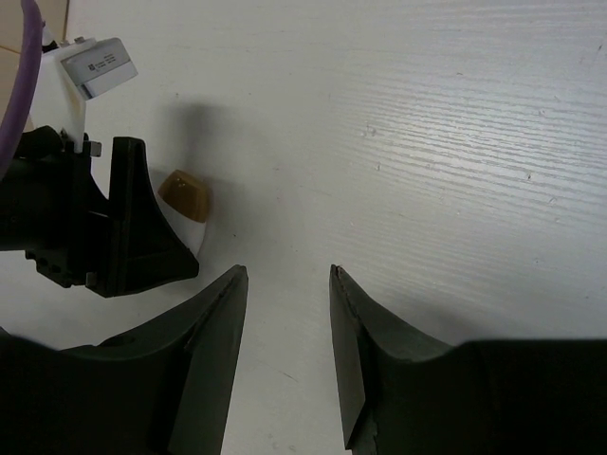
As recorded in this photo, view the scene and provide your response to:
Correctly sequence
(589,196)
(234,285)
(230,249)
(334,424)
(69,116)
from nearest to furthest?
(234,285)
(589,196)
(69,116)
(334,424)
(230,249)

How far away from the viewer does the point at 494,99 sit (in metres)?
0.198

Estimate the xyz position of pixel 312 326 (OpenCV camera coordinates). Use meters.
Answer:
(0.006, 0.065, 0.257)

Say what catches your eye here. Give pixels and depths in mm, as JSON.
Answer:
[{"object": "tube", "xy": [186, 195], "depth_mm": 295}]

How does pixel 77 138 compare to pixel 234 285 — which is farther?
pixel 77 138

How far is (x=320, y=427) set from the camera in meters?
0.255

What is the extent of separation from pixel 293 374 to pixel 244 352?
1.82 inches

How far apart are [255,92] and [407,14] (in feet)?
0.386

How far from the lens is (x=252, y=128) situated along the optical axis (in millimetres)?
281

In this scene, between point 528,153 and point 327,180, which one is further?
point 327,180

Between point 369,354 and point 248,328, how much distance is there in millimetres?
231

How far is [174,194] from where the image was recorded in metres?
0.297

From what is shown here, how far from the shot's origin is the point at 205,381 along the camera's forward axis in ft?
0.282

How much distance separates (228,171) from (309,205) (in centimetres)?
8.0

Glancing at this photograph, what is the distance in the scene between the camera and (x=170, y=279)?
0.278 m

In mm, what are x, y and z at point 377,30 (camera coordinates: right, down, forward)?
(46, -127, 231)

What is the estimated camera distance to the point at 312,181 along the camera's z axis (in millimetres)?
256

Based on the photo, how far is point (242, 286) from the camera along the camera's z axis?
0.137 meters
